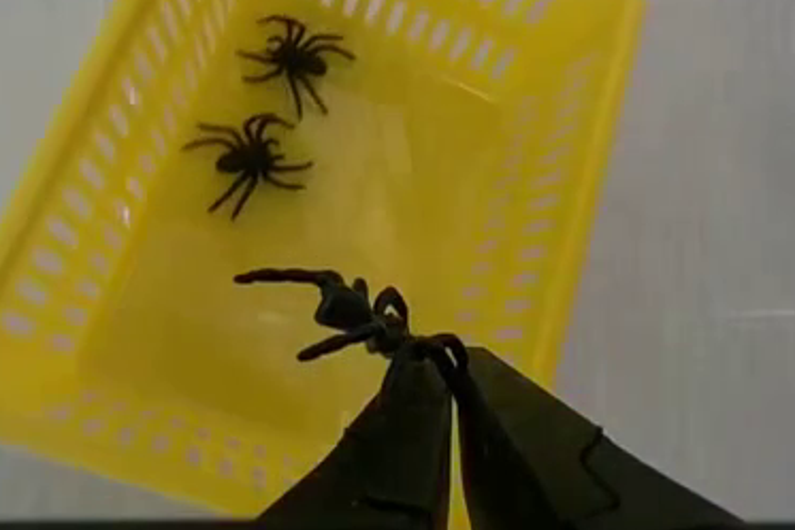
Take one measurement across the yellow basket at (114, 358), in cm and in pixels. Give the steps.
Actual span ~ 11.2 cm
Edge pixels: (65, 100), (572, 303)
Span in the image = sqrt((572 - 65)**2 + (303 - 100)**2) = 546 px
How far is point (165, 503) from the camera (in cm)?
17.3
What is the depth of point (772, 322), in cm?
22.6
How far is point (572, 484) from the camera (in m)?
0.064
